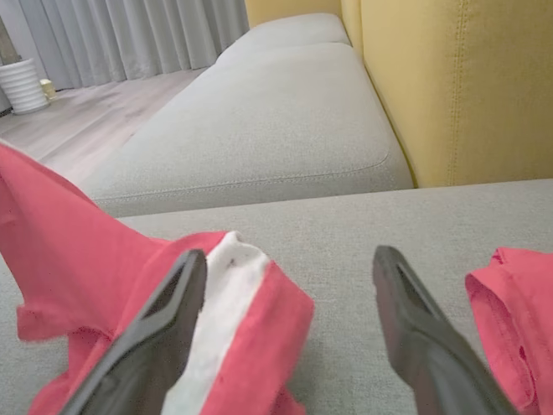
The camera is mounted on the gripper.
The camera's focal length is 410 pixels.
nearer the camera, the spot at [196, 29] or the spot at [355, 222]: The spot at [355, 222].
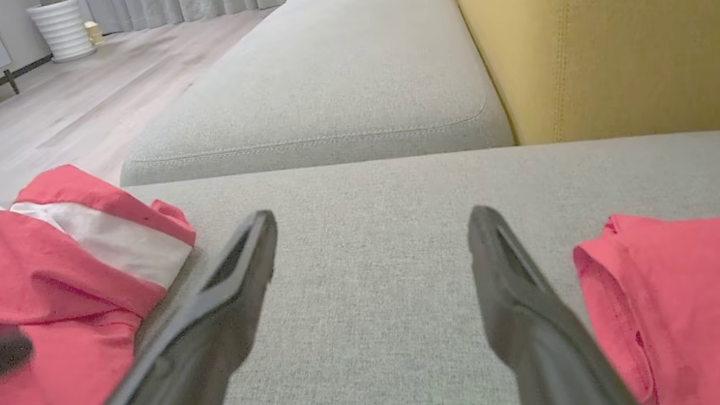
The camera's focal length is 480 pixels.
nearer the camera, the spot at [540, 359] or the spot at [419, 36]: The spot at [540, 359].
